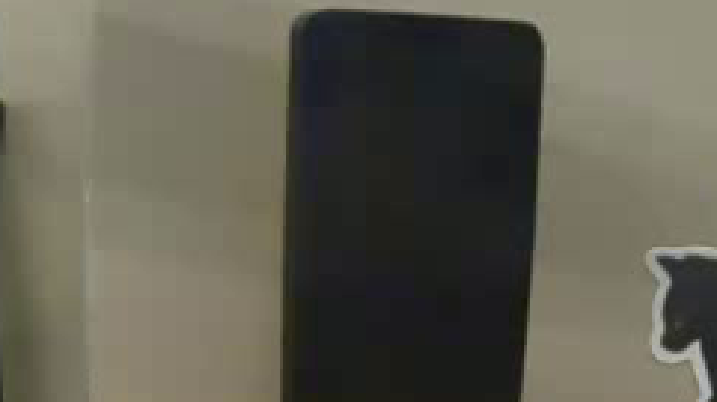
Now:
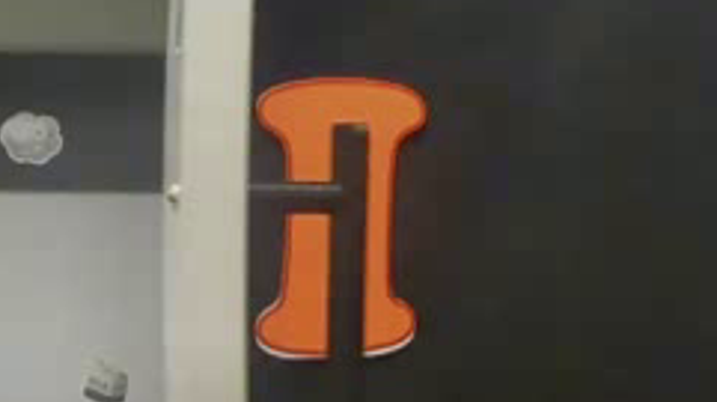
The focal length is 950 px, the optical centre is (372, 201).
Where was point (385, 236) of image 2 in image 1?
out of view
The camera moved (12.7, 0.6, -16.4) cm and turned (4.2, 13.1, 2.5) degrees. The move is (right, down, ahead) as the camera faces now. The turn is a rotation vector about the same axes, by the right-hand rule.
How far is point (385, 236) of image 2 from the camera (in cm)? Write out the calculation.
Match in image 1: out of view, so can't triangulate
Estimated depth ≈ 96.7 cm
